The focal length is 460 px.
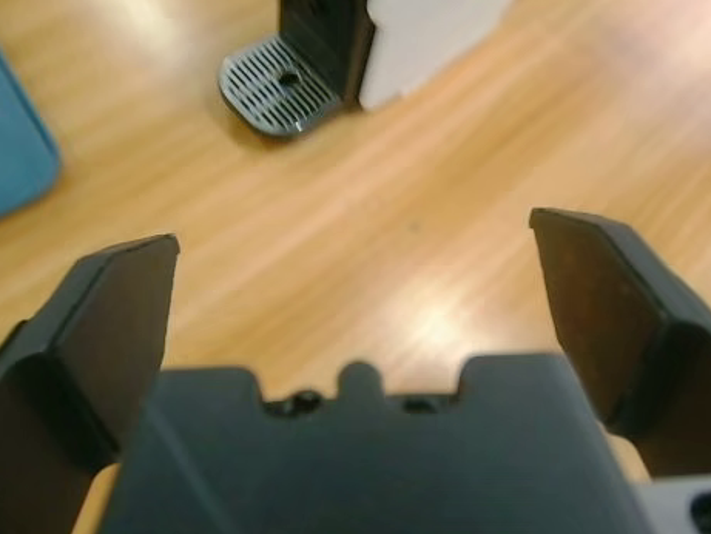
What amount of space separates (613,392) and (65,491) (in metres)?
0.10

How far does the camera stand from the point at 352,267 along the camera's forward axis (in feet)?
1.17

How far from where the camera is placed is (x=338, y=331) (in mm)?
336

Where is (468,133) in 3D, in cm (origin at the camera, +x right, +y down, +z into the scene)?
(10.2, -12.1, 41.8)

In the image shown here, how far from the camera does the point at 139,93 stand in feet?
1.22

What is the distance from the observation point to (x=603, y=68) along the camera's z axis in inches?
18.72

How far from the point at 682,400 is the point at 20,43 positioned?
1.588ft

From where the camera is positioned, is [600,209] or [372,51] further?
[600,209]

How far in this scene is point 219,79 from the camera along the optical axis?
39.0 centimetres

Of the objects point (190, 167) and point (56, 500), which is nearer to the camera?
point (56, 500)

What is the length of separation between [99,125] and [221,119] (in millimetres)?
93

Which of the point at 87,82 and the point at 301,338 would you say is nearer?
the point at 301,338

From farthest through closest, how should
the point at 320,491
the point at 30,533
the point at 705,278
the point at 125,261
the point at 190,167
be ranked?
the point at 705,278 → the point at 190,167 → the point at 125,261 → the point at 30,533 → the point at 320,491

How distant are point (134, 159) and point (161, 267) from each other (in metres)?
0.28

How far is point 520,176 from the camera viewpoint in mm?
412

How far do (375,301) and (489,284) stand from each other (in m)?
0.10

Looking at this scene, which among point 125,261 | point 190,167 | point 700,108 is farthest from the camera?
point 700,108

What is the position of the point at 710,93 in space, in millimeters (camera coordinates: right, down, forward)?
(378, -185, 492)

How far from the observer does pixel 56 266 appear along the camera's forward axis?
316mm

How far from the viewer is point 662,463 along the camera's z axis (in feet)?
0.26

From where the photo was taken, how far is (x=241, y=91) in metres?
0.36

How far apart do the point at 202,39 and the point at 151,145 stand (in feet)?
0.38

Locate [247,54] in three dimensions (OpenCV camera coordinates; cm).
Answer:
(-8.8, -17.2, 37.1)
